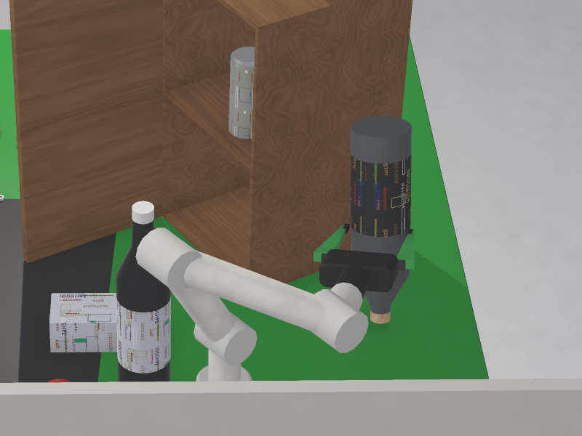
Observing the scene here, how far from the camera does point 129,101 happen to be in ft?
8.964

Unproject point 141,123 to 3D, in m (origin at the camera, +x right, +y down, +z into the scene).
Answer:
(-0.232, -0.148, 2.769)

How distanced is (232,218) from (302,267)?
18.3 centimetres

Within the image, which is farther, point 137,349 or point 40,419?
point 137,349

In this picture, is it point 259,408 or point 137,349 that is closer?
point 259,408

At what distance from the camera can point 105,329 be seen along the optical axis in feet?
8.507

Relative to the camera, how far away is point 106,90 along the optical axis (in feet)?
8.840

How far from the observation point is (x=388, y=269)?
96.43 inches

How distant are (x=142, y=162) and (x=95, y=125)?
12.6cm

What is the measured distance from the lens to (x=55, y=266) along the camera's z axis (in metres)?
2.783

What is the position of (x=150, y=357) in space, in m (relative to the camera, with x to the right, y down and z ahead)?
(-0.197, 0.197, 2.509)

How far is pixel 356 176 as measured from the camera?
2573 mm

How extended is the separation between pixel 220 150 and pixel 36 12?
46.5cm

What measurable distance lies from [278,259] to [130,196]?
0.276 metres

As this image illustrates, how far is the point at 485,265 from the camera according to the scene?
419.6cm

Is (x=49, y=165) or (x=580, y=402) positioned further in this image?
(x=49, y=165)

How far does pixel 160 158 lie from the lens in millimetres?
2830
